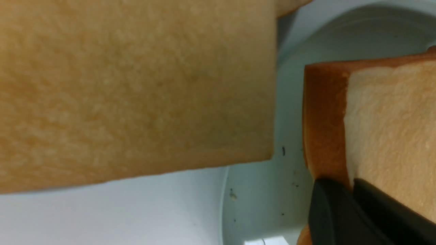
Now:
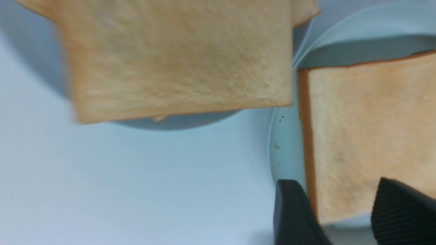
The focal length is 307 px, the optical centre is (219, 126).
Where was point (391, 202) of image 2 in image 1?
on the gripper
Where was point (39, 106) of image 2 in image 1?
out of view
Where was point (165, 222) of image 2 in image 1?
out of view
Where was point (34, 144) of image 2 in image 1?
out of view
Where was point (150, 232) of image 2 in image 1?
out of view
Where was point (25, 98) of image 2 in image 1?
out of view
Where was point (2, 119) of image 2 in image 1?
out of view
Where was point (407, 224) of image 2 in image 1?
on the gripper
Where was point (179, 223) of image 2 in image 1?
out of view
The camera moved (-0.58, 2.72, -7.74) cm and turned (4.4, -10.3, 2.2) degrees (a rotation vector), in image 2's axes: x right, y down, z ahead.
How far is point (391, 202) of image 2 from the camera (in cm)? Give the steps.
Match in image 1: it moves with the camera, so can't triangulate
Estimated depth ≈ 10.5 cm
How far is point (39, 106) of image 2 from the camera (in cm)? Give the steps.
Match in image 1: out of view, so can't triangulate
Estimated depth ≈ 18.8 cm
